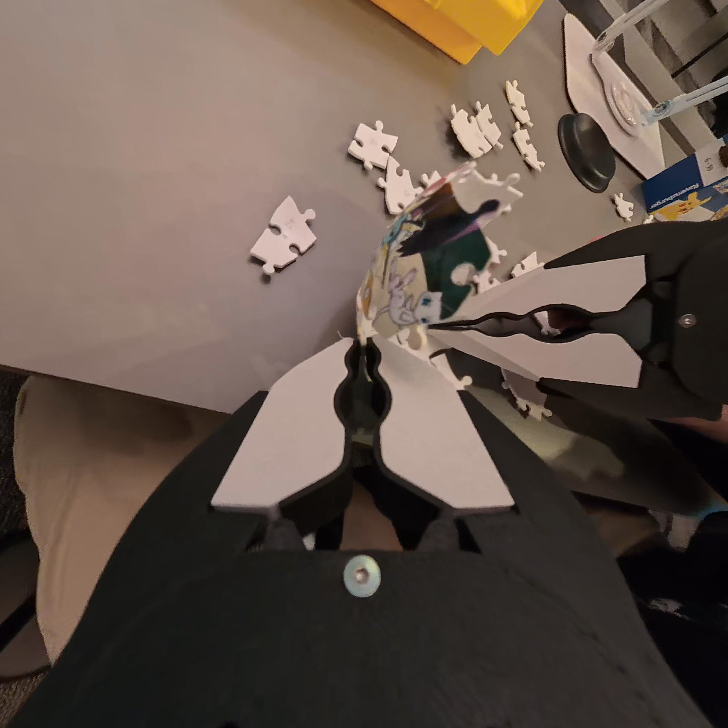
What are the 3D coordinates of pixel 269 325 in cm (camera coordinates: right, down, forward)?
(-4.5, -1.9, 14.7)

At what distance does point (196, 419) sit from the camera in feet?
0.517

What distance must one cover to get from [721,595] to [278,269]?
0.298 metres

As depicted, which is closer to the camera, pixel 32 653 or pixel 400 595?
pixel 400 595

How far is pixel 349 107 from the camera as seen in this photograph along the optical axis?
0.638 feet

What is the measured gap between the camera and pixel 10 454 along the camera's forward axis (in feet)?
1.923

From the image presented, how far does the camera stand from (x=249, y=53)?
16.9 centimetres

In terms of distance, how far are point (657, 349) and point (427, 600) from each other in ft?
0.535

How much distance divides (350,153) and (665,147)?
1.901 feet

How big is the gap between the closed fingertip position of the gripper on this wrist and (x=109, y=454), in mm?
160

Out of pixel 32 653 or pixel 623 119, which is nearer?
pixel 623 119

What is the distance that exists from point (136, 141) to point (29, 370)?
4.16 inches

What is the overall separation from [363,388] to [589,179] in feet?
1.146

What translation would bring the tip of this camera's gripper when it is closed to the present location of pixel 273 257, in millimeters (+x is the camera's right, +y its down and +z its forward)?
(-45, -42, 7)

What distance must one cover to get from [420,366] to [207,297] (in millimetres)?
100

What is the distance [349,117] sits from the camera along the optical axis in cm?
19.3

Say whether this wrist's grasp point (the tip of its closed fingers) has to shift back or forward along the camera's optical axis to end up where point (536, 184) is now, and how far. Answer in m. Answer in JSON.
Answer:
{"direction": "forward", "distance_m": 0.136}

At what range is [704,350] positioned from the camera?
5.22 inches

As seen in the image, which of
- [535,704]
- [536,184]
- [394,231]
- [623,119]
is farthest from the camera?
[623,119]

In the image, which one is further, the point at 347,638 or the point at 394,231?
the point at 394,231

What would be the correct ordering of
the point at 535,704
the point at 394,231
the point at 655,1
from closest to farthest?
the point at 535,704 < the point at 394,231 < the point at 655,1

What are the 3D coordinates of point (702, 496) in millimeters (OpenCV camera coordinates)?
(345, 135, 311)

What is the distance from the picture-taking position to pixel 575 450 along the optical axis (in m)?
0.233

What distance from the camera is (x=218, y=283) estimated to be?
0.140 meters

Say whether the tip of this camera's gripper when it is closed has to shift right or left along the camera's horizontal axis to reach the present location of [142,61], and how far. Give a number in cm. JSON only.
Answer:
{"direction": "left", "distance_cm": 10.4}

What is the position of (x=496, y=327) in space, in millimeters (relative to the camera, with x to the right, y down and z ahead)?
(96, -27, 222)

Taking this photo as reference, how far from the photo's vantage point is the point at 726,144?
0.331 meters
